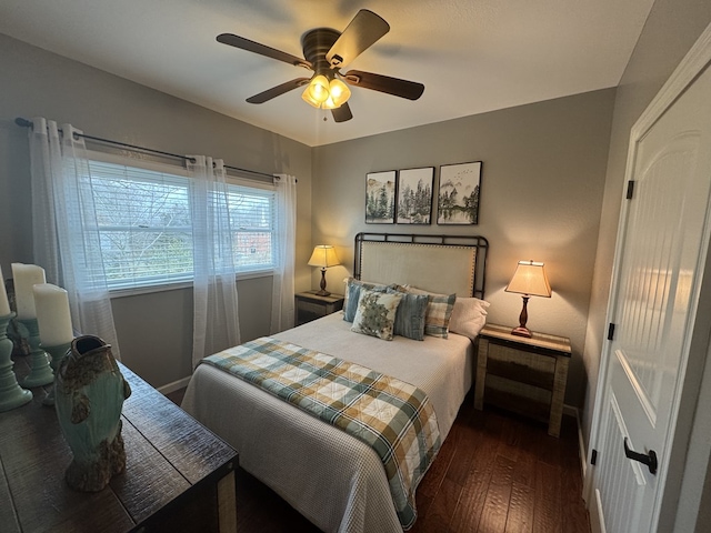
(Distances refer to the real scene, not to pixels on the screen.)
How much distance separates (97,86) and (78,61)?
15 centimetres

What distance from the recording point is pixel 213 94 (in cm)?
238

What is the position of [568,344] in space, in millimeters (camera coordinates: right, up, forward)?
(1631, -600, 2180)

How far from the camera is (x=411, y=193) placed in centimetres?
297

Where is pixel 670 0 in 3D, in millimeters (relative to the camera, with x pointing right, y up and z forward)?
(1226, 1035, 1106)

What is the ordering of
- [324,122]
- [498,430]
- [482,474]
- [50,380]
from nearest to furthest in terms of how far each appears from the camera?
[50,380]
[482,474]
[498,430]
[324,122]

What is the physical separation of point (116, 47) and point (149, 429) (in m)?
2.26

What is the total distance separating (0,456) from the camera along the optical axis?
0.70 m

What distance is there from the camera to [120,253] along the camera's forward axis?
2246 mm

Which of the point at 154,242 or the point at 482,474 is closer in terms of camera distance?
the point at 482,474

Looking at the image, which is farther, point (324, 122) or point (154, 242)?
point (324, 122)

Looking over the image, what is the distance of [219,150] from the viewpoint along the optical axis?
2742 millimetres

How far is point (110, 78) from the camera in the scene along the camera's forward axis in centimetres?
207

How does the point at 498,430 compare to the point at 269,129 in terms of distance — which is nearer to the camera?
the point at 498,430

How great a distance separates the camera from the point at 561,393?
2049 mm

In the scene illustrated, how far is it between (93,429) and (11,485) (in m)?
0.22

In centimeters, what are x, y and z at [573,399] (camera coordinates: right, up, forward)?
(179, -109, 233)

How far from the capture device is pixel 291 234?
11.1ft

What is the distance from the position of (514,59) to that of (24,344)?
2978 millimetres

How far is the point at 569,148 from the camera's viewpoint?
2227 millimetres

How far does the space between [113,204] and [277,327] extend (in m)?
1.92

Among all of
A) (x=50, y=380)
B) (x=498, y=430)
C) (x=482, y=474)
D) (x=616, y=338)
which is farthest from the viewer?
(x=498, y=430)

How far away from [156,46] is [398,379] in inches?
99.3
